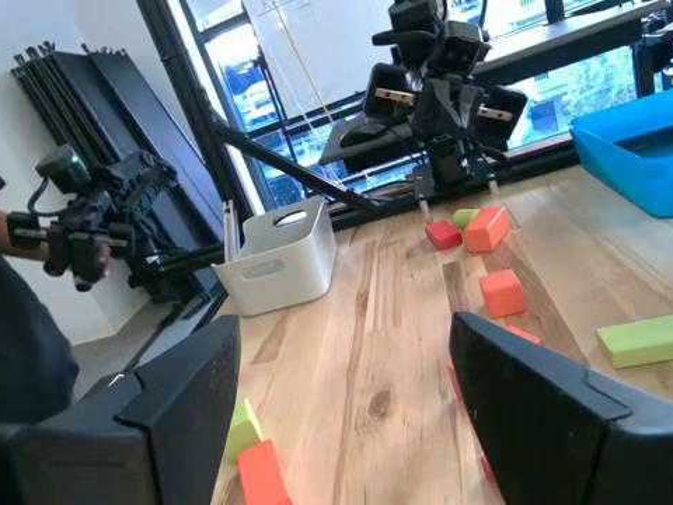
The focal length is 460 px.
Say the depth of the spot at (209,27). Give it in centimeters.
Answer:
333.2 cm
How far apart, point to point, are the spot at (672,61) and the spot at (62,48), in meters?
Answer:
3.440 m
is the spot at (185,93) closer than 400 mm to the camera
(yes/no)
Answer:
no
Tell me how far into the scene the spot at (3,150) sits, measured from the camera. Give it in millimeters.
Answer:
2119 mm
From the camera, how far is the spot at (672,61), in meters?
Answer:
2.528 m
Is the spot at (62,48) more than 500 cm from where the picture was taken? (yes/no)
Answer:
no
